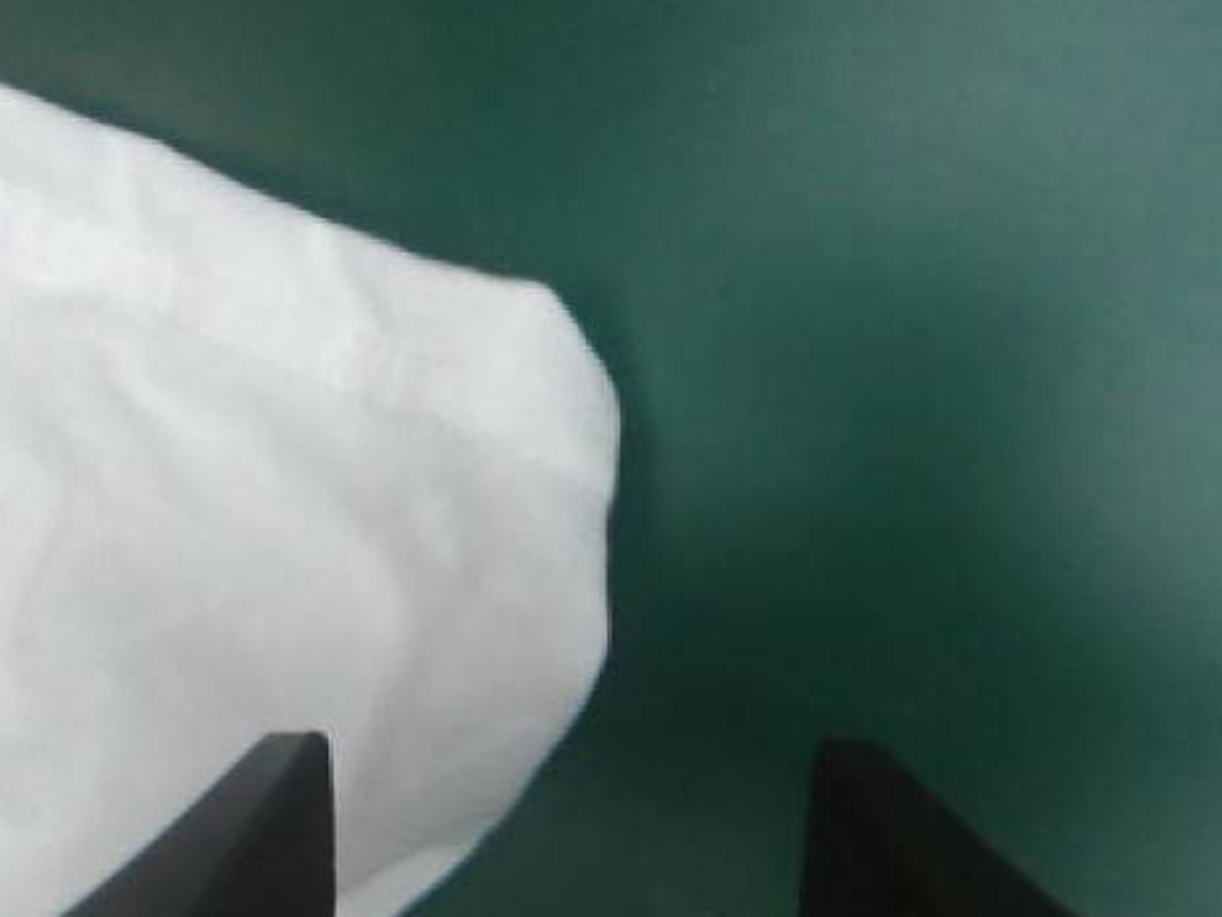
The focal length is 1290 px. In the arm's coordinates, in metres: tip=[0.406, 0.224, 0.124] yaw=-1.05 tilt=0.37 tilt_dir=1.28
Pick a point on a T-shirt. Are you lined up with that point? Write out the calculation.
T-shirt: pixel (114, 497)
Going straight down, the gripper lands at: (646, 718)
Error right in the image: about -0.067 m
Error up in the image: about 0.026 m
Image right, in the arm's axes = (cos(yaw), sin(yaw)) = (cos(-1.05), sin(-1.05)) = (0.498, -0.867)
Image up, in the arm's axes = (-sin(yaw), cos(yaw)) = (0.867, 0.498)
Move = error right * image right + error up * image up = -0.067 * (0.498, -0.867) + 0.026 * (0.867, 0.498) = (-0.011, 0.071) m
New position = tip + move = (0.406, 0.224) + (-0.011, 0.071) = (0.395, 0.295) m
Distance to move = sqrt((-0.011)^2 + 0.071^2) = 0.072 m
Lined up (within 0.02 m)? 0.072 >= 0.02, so no
